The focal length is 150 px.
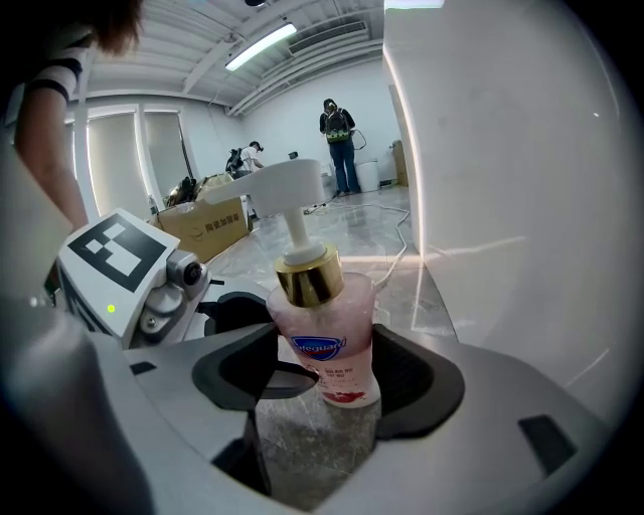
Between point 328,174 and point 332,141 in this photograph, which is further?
point 328,174

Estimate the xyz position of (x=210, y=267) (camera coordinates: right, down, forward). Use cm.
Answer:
(-71.7, 9.4, 83.4)

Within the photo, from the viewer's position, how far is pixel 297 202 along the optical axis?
0.321ft

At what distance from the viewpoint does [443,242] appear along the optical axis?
0.234 m

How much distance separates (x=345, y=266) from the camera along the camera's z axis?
1.489 feet

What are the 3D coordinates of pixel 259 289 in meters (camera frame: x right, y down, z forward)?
(-0.062, 0.035, 0.136)

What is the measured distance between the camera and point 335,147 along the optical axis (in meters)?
2.010

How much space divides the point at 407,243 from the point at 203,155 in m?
3.497

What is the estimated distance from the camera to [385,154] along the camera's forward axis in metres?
2.344

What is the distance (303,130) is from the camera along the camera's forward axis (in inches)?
99.01

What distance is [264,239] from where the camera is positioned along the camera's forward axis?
1041mm

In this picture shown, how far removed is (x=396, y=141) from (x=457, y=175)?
2570mm

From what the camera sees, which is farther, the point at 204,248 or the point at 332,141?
the point at 332,141

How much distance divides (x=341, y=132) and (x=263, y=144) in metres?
2.056

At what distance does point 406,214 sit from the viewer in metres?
0.755

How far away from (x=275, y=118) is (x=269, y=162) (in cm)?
97.8

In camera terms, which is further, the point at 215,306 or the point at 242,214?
the point at 242,214

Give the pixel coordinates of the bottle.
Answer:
[327, 331]
